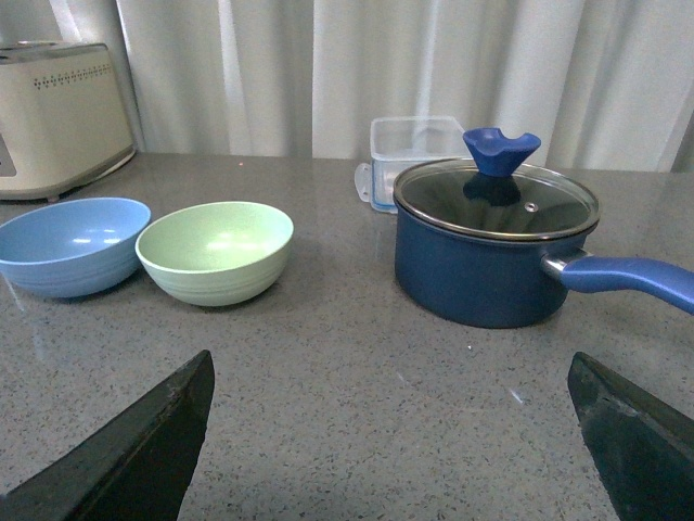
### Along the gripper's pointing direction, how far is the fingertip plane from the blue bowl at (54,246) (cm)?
30.0cm

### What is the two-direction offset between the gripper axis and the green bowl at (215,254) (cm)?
left: 14.1cm; down: 13.6cm

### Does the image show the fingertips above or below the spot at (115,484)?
above

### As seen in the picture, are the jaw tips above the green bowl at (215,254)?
no

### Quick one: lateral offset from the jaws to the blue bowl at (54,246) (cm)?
left: 29.9cm

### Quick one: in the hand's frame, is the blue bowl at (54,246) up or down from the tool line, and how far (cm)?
down: 12.7cm

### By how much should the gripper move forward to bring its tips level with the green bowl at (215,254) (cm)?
30.1cm

